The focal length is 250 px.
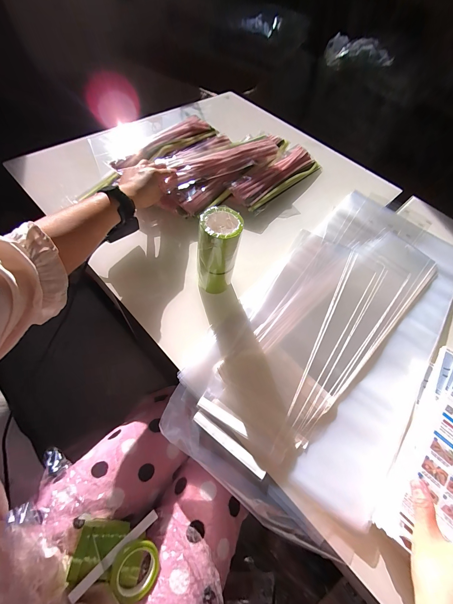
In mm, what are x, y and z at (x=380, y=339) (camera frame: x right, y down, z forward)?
(269, 65, 445)

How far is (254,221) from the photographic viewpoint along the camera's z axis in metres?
0.577

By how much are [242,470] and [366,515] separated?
6.32 inches

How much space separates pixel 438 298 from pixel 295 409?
0.399m

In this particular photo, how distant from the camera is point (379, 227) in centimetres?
60.7

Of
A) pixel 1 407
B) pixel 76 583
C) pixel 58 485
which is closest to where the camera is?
pixel 76 583

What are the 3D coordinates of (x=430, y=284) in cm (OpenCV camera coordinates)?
(42.9, -3.7, 53.5)

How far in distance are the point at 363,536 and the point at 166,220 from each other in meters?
0.628

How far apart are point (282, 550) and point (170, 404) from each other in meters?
0.655

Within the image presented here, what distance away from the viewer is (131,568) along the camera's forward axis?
13.49 inches

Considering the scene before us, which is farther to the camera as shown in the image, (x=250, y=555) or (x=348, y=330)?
(x=250, y=555)

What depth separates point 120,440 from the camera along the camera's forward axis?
1.424 ft

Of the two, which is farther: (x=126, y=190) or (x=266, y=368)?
(x=126, y=190)

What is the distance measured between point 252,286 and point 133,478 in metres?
0.376

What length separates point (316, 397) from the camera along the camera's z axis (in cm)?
37.9

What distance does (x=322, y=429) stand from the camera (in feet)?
1.198

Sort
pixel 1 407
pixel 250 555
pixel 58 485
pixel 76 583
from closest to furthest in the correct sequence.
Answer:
pixel 76 583 → pixel 58 485 → pixel 1 407 → pixel 250 555

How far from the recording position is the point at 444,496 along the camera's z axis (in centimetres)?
30.5

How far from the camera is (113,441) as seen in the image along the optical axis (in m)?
0.439

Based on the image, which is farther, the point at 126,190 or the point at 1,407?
the point at 1,407

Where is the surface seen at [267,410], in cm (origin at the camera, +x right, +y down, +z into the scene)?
(6.0, 15.7, 36.7)

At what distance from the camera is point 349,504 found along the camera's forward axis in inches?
12.89

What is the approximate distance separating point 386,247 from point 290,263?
0.238 metres
